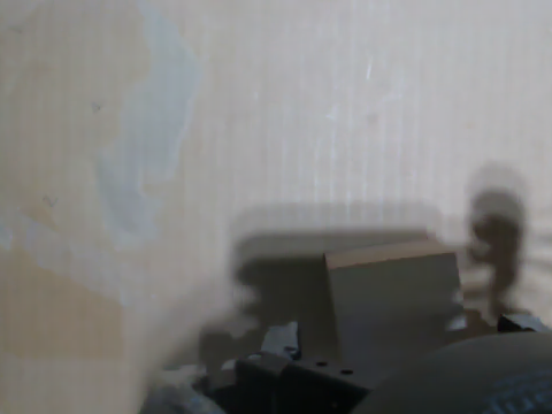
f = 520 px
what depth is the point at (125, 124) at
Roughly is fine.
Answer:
0.25 m
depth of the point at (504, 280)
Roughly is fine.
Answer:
0.25 m
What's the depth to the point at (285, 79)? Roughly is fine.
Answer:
0.25 m
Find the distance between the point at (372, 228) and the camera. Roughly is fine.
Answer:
0.25 m
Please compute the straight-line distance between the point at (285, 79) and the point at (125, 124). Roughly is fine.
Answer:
0.08 m
